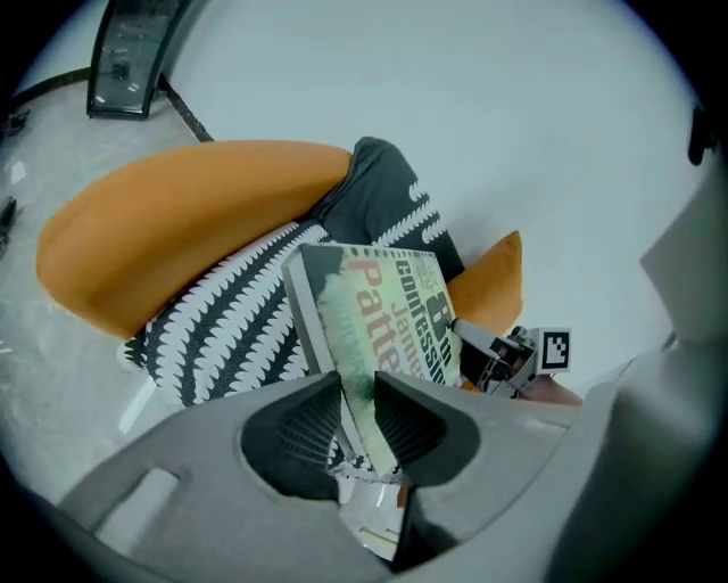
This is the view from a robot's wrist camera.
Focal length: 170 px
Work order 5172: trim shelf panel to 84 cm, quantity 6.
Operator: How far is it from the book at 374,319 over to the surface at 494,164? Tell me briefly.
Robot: The Euclidean distance from the book at 374,319 to the surface at 494,164 measures 60.1 cm.
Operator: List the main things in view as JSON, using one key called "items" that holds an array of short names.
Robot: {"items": ["book", "orange padded shape", "black and white patterned fabric", "gripper jaws", "small device with a square black and white marker", "dark-framed panel"]}
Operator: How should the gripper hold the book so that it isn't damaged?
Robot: Grip it firmly across its closed covers, without bending the pages or letting it fall open.
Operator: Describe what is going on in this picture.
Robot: A gripper with dark ribbed jaws is at a book with a pale green cover. Behind it are orange padded shapes and dark fabric with a white pattern, against a pale background. A small device with a square black and white marker is on the right side of the book.
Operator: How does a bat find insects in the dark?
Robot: Most insect-eating bats make high-pitched calls and listen for the echoes that bounce back.
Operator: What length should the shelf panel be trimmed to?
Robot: 84 cm
